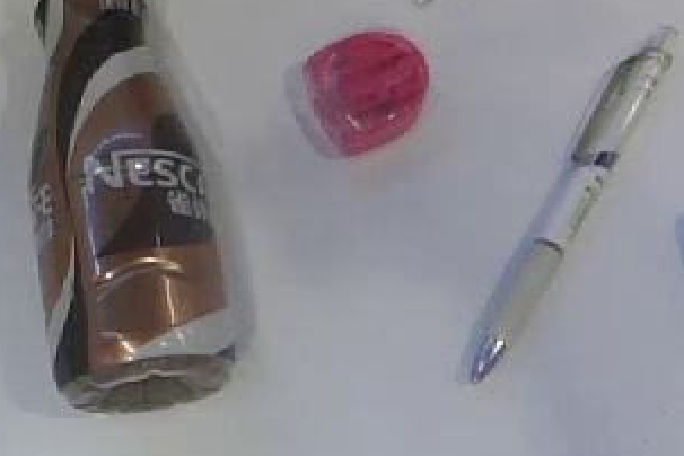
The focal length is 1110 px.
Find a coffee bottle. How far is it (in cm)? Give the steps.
Pixel: (136, 303)
Edges: (33, 172), (194, 150)
Size in pixels = √((194 - 33)² + (172 - 150)²) = 162 px
True size ≈ 5.1 cm
Distance = focal length × true size / size in pixels = 1110 × 5.1 / 162 = 34.9 cm
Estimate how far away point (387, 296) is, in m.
0.39
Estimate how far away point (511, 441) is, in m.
0.38
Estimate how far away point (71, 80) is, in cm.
35.5
